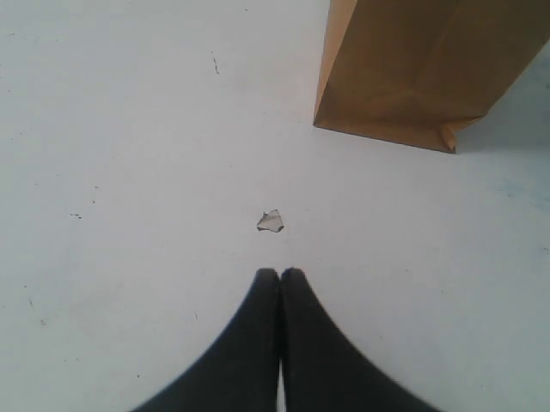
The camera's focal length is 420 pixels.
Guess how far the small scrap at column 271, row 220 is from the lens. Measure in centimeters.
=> 33.6 cm
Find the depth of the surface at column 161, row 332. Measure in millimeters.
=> 265 mm
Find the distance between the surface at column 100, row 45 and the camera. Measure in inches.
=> 18.2 in
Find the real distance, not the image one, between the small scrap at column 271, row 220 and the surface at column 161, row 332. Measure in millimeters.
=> 117 mm
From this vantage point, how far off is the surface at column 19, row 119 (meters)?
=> 0.371 m
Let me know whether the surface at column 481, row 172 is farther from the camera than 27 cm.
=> yes
